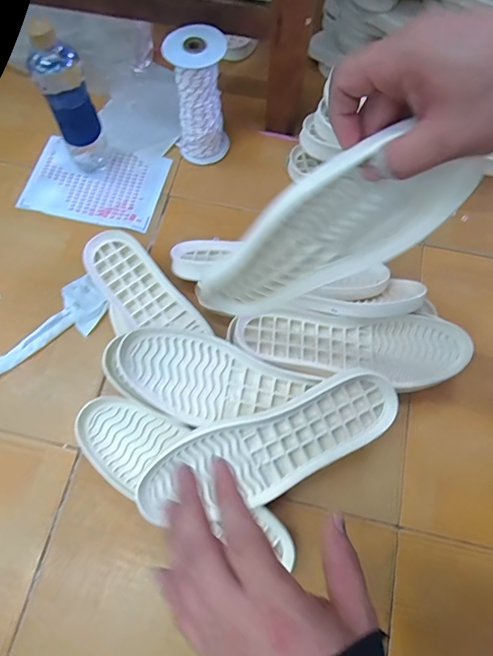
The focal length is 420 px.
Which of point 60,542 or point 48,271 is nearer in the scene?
point 60,542

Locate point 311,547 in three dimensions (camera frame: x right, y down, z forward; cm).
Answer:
(7.4, 25.3, 48.9)

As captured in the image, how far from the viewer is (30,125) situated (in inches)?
27.69

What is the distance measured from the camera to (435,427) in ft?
1.79

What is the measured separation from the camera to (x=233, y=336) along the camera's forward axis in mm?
517

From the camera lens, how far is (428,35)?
20.7 centimetres

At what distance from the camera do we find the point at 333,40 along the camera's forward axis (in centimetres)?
71.6

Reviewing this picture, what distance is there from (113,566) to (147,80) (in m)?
0.74

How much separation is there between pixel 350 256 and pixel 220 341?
191 millimetres

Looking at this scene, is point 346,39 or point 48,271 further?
point 346,39

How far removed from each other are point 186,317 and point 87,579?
1.060 ft

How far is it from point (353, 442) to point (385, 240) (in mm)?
240

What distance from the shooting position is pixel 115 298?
555 millimetres

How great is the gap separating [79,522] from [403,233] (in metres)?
0.48

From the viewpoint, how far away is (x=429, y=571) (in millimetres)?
493

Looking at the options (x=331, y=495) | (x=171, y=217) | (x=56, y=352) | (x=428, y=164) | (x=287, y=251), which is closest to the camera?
(x=428, y=164)

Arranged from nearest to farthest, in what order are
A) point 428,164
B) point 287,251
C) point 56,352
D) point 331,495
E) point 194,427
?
point 428,164, point 287,251, point 194,427, point 331,495, point 56,352

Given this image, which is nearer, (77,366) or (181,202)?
(77,366)

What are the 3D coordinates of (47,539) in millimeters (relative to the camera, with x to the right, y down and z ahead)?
(-234, 248, 498)

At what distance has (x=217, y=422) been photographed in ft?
1.55

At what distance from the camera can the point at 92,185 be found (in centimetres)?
66.6

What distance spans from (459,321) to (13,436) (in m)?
0.61

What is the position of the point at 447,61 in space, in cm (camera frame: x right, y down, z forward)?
(9.7, -12.8, 20.4)
